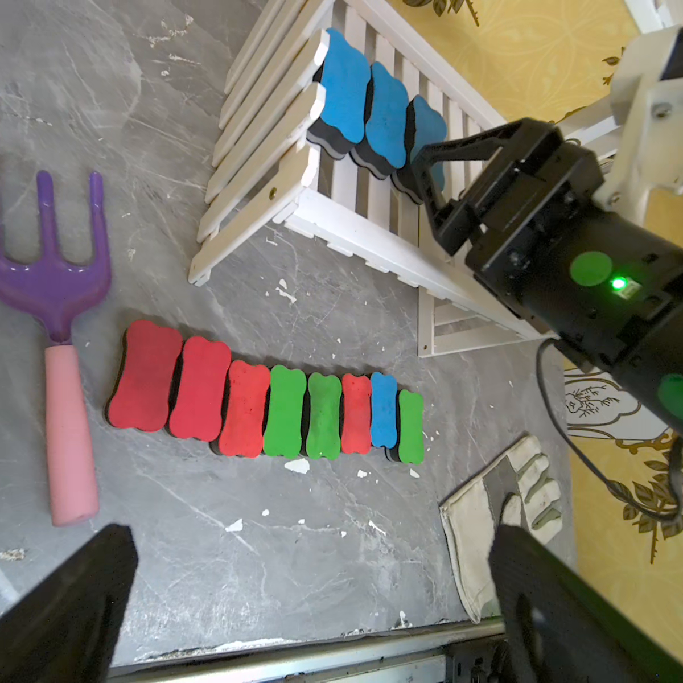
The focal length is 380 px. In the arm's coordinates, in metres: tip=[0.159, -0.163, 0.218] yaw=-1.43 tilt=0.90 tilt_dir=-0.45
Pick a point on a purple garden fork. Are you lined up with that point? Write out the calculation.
Purple garden fork: at (48, 288)
Where the gripper would land if lowered straight down: (128, 472)
Offset right in the picture ~ -0.063 m
Offset up in the picture ~ 0.112 m
Picture right, in the arm's axes = (cos(yaw), sin(yaw)) = (cos(-1.43), sin(-1.43)) = (0.140, -0.990)
Picture up, in the arm's axes = (-sin(yaw), cos(yaw)) = (0.990, 0.140)
Move = offset right * picture right + offset up * picture up = -0.063 * (0.140, -0.990) + 0.112 * (0.990, 0.140) = (0.102, 0.078) m
New position = tip + move = (0.159, -0.163) + (0.102, 0.078) = (0.261, -0.085) m
Length of the move = sqrt(0.102**2 + 0.078**2) = 0.128 m
Lined up (within 0.02 m)? 0.128 >= 0.02, so no
